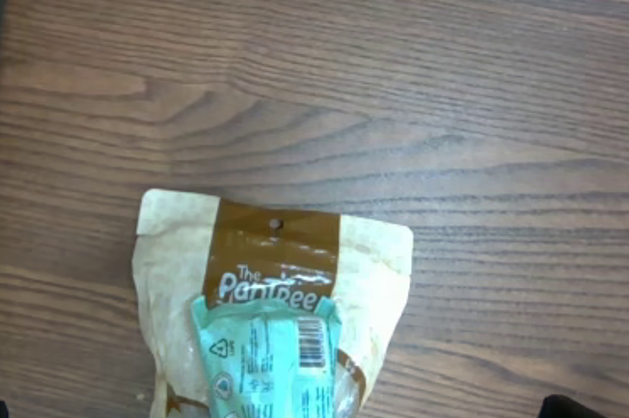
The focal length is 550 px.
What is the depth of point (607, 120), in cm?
31.3
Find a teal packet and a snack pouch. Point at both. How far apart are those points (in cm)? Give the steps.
Teal packet: pixel (267, 341), depth ≈ 26.6 cm
Snack pouch: pixel (252, 273), depth ≈ 28.9 cm
Difference across the image ≈ 3.2 cm
Depth difference = 28.9 - 26.6 = 2.3 cm
Distance = sqrt(difference across the image^2 + depth difference^2) = sqrt(3.2^2 + 2.3^2) = 3.9 cm
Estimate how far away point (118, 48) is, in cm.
31.9
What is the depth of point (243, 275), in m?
0.288
